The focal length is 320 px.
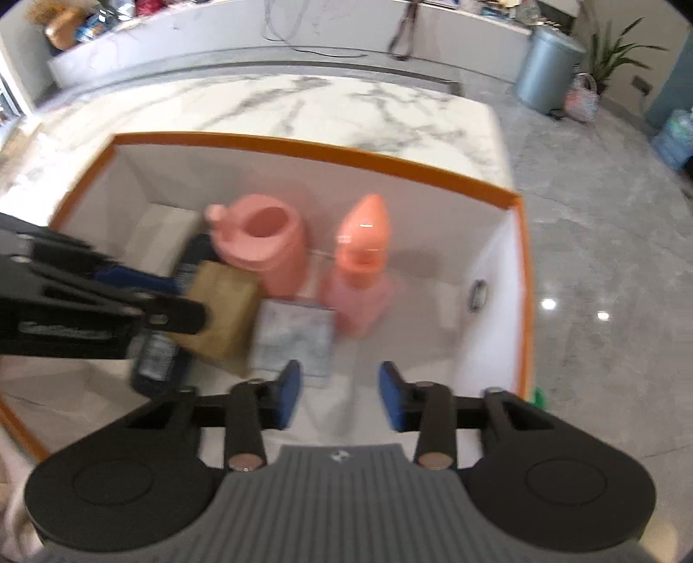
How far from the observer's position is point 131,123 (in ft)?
1.252

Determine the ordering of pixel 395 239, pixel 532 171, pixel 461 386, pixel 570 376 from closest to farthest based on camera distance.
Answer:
1. pixel 461 386
2. pixel 395 239
3. pixel 570 376
4. pixel 532 171

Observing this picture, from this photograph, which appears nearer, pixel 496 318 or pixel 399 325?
pixel 496 318

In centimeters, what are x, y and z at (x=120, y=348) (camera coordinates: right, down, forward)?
(-7.8, 2.0, 9.5)

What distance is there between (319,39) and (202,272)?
5.229 ft

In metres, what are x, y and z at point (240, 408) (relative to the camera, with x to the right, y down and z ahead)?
(-0.026, 0.031, 0.079)

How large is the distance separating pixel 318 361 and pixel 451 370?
10.5 cm

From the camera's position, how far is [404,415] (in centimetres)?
9.0

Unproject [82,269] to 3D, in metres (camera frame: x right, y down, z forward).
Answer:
(-0.143, -0.013, 0.138)

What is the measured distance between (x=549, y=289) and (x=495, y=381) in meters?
0.748

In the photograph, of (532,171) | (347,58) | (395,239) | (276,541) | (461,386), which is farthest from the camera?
(347,58)

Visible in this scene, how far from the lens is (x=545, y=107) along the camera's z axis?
3.542ft

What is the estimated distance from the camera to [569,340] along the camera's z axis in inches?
26.16

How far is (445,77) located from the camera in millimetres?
1173

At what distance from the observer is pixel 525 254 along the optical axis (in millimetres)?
146

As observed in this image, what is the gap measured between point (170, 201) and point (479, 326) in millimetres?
267

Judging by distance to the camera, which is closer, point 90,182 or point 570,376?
point 90,182

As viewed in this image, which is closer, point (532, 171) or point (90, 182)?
point (90, 182)

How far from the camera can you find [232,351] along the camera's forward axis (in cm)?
18.4

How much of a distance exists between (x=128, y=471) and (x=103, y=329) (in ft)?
0.204

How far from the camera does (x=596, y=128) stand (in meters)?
1.127

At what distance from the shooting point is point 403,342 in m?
0.239

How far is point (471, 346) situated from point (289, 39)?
1.692 meters
